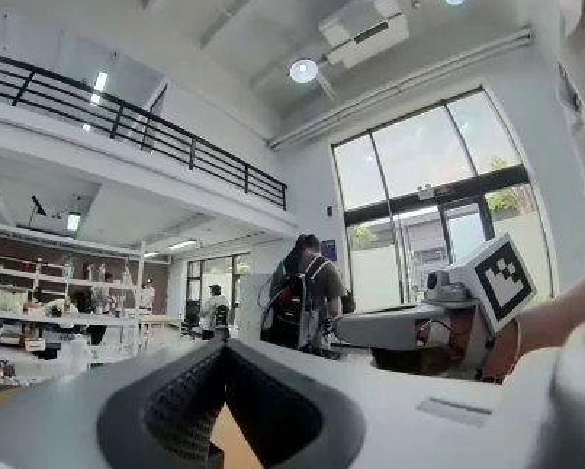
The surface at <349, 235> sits 4.67 m from the camera.
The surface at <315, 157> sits 5.19 m from the camera.
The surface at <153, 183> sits 2.30 m from the camera.
